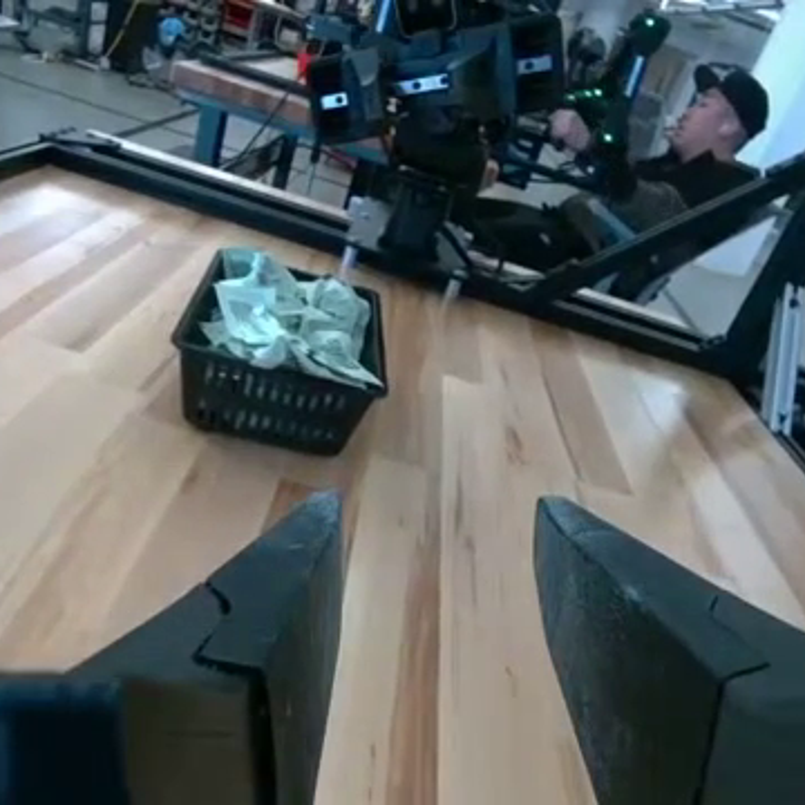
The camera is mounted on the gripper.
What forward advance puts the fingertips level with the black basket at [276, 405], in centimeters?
26.2 centimeters
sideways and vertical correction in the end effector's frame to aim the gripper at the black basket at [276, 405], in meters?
left 0.068 meters / down 0.073 meters
